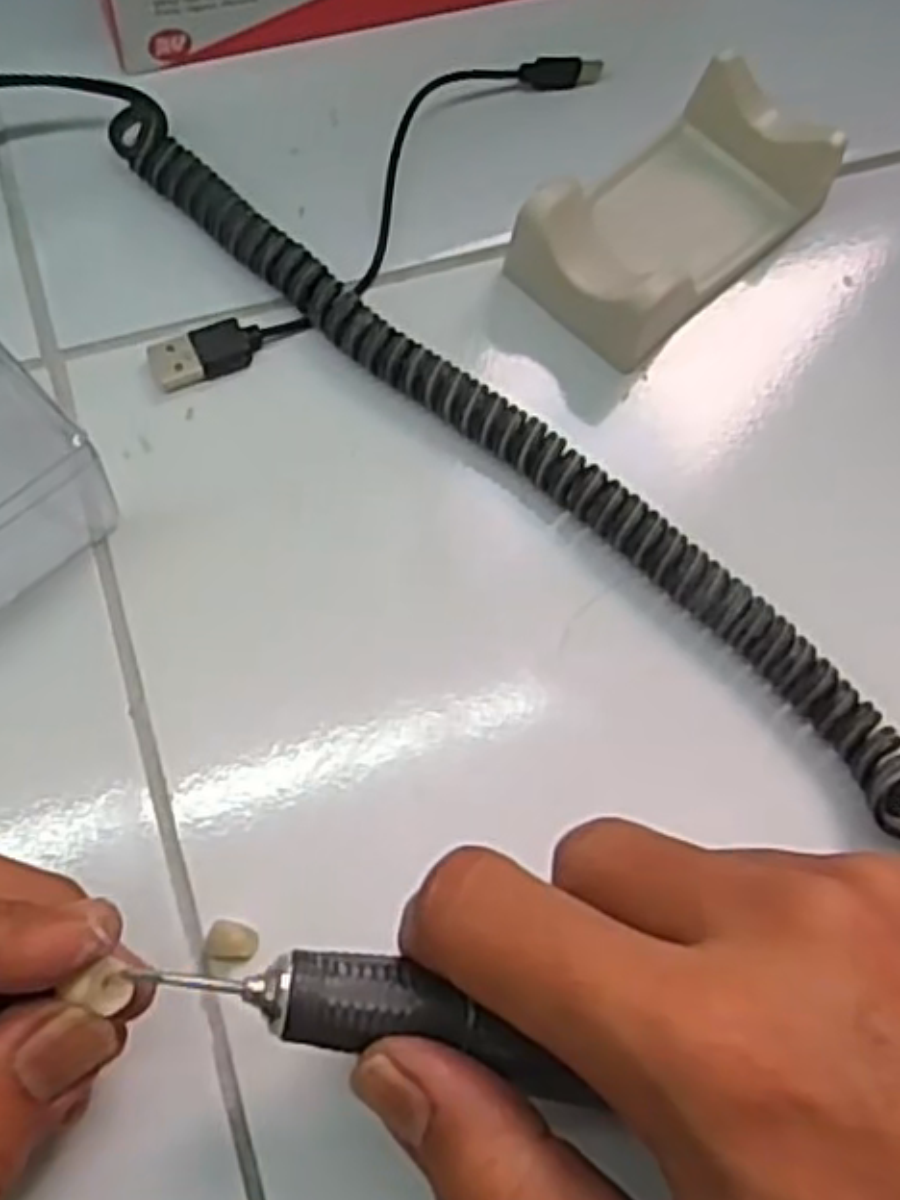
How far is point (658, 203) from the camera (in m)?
0.298
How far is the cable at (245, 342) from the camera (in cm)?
32.3
